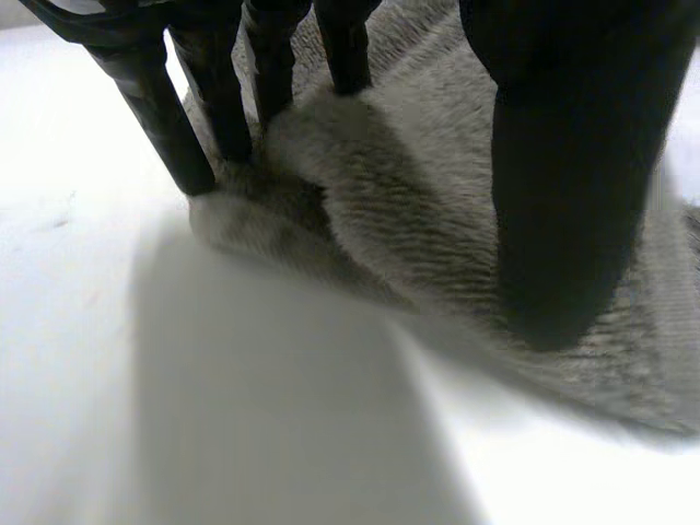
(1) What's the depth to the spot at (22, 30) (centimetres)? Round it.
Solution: 54 cm
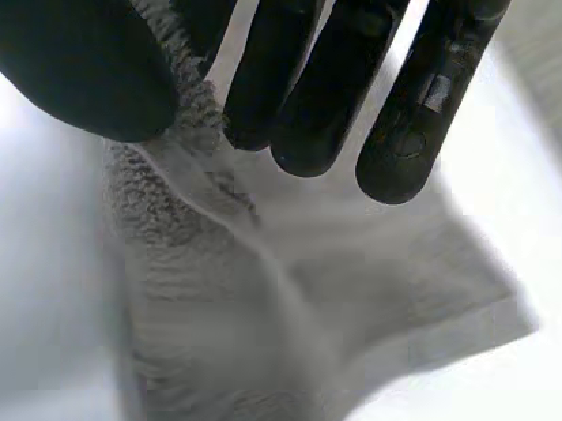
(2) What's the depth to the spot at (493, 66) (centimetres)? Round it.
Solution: 64 cm
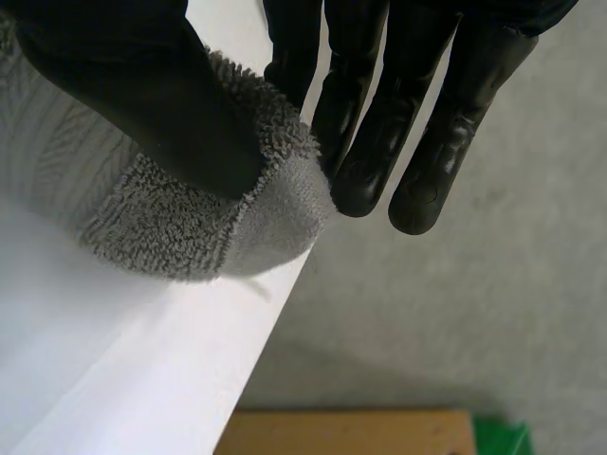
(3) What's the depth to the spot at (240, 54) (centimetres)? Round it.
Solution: 51 cm
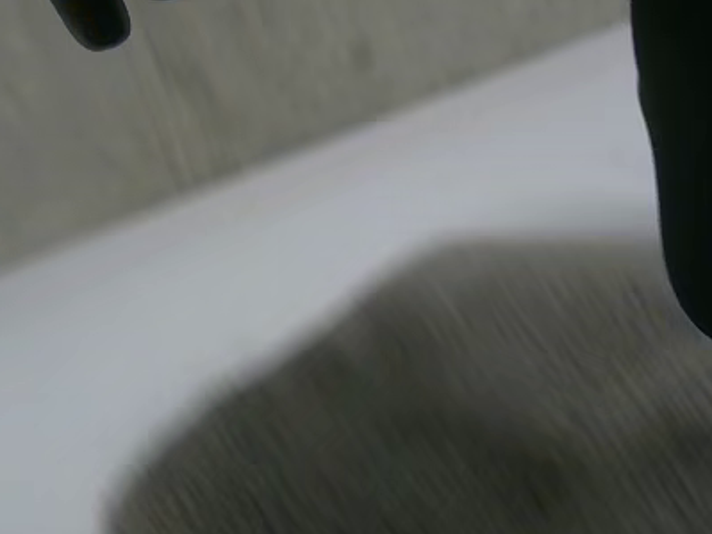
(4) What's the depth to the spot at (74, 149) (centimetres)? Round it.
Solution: 62 cm
